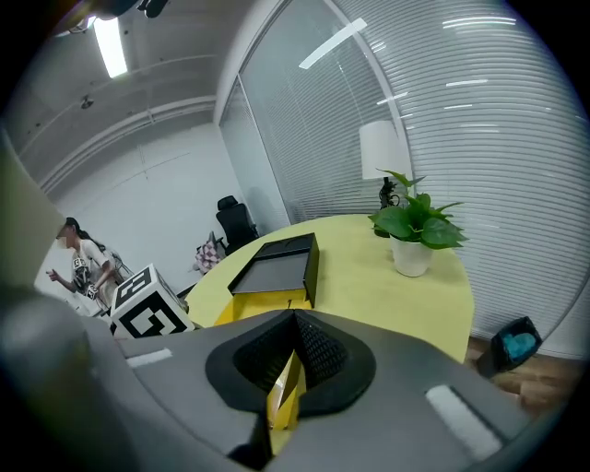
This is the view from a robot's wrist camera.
Query: Could you figure out which of pixel (249, 164) and pixel (399, 184) is farther away? Reply in plain English.
Result: Pixel (249, 164), it's more distant.
Query: Camera-to-pixel (257, 194) range? Reply in plain English.
Result: Looks like 1.75 meters.
Query: Pixel (232, 177) — depth? Reply in plain English.
Result: About 2.13 meters from the camera.
